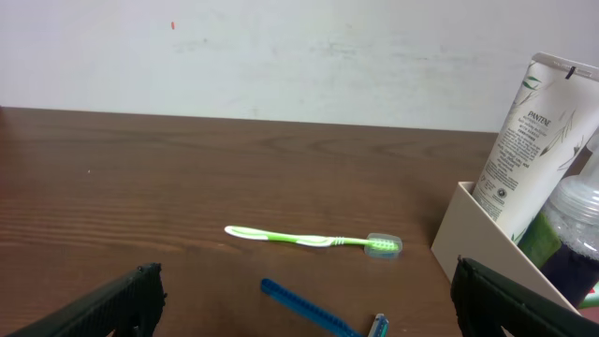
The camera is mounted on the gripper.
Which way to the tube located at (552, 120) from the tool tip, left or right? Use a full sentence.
The tube located at (552, 120) is positioned to the gripper's right.

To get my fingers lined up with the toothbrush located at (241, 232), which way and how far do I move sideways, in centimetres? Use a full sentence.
The lateral offset of the toothbrush located at (241, 232) from the gripper fingertips is 6.7 cm to the left.

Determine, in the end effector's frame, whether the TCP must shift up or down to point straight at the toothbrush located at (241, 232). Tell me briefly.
Shift down.

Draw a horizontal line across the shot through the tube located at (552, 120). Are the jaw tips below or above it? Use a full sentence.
In the shot, the jaw tips are below the tube located at (552, 120).

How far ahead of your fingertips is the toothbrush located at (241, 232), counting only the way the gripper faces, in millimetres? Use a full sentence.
Along the tool axis, the toothbrush located at (241, 232) sits beyond the tool tip by 203 mm.

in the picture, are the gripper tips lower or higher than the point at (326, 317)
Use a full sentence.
The gripper tips are higher in the picture.

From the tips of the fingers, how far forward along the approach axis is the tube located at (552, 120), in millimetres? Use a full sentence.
Along the tool axis, the tube located at (552, 120) sits beyond the tool tip by 138 mm.

